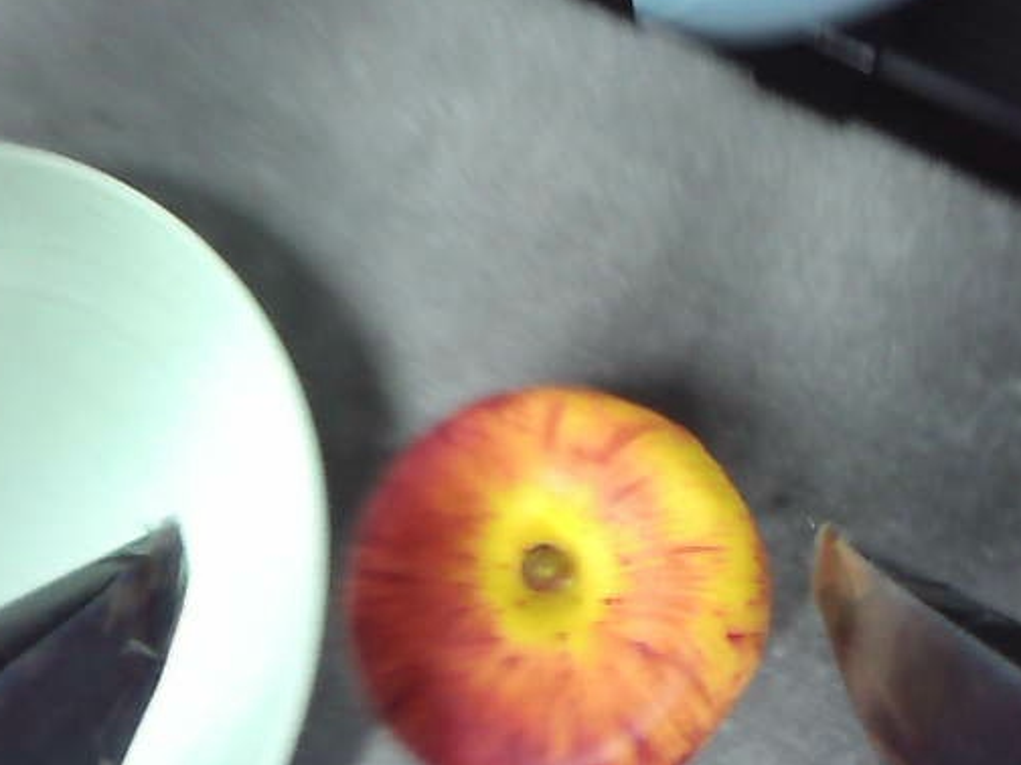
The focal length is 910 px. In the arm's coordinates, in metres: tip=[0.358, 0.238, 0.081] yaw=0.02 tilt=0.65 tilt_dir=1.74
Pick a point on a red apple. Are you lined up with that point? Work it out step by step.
Red apple: at (560, 589)
Spot straight below the gripper: (509, 555)
Offset right in the image ≈ 0.008 m
Offset up in the image ≈ -0.005 m
Image right, in the arm's axes = (cos(yaw), sin(yaw)) = (cos(0.02), sin(0.02)) = (1.000, 0.020)
Image up, in the arm's axes = (-sin(yaw), cos(yaw)) = (-0.020, 1.000)
Move = offset right · image right + offset up · image up = 0.008 · (1.000, 0.020) + (-0.005) · (-0.020, 1.000) = (0.008, -0.005) m
New position = tip + move = (0.358, 0.238) + (0.008, -0.005) = (0.366, 0.233) m
Length of the move = √(0.008² + (-0.005)²) = 0.009 m
Lined up (within 0.02 m)? 0.009 < 0.02, so yes
